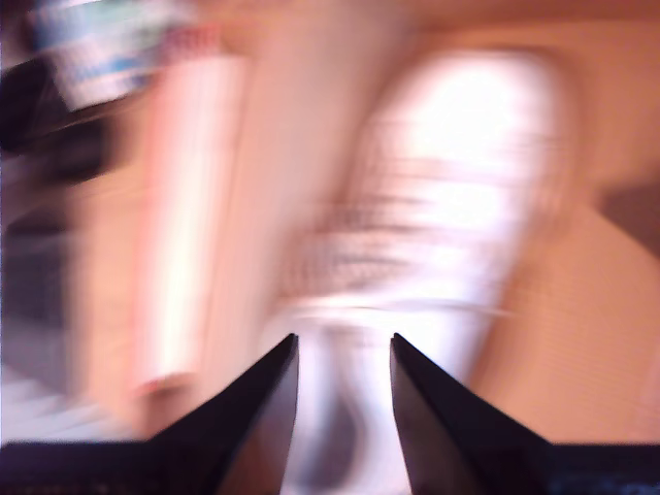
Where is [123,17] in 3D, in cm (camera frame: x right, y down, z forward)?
(-20.9, -22.7, 46.3)

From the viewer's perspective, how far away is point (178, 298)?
0.429 m

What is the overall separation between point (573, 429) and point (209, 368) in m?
0.290

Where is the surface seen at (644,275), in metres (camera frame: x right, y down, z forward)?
(0.151, 0.014, 0.232)

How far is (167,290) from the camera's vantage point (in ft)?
1.424

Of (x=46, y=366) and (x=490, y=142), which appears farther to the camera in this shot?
(x=46, y=366)

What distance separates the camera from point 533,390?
264 millimetres

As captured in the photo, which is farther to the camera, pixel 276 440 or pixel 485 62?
pixel 485 62

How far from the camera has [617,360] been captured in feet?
0.782

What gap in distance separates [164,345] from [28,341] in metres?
0.407

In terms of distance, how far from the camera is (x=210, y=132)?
417mm

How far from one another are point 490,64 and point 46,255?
0.663 m

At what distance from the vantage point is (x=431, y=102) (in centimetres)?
26.2

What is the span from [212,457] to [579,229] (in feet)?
0.782

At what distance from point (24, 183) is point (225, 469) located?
2.397 feet

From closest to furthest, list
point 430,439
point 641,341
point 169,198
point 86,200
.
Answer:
point 430,439 → point 641,341 → point 169,198 → point 86,200

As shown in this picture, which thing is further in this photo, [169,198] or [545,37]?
[169,198]

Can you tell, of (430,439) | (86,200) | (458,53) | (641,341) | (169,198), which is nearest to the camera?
(430,439)

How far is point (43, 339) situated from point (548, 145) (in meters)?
0.715

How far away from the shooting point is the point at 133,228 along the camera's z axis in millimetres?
552

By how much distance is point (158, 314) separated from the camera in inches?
17.40

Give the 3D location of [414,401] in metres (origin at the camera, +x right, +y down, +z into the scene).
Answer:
(0.017, 0.033, 0.102)

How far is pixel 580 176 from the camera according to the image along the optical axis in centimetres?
25.1
